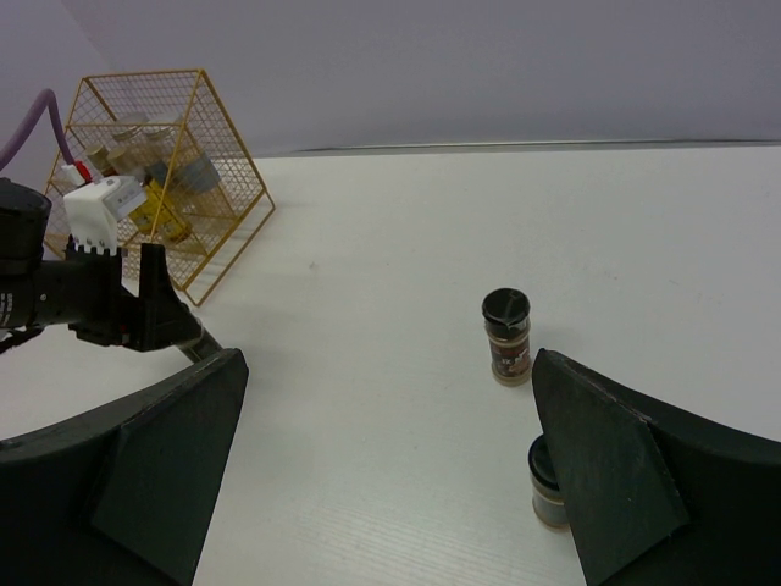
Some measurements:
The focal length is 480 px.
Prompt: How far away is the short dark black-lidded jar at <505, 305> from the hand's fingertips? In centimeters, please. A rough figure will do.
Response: About 28 cm straight-line.

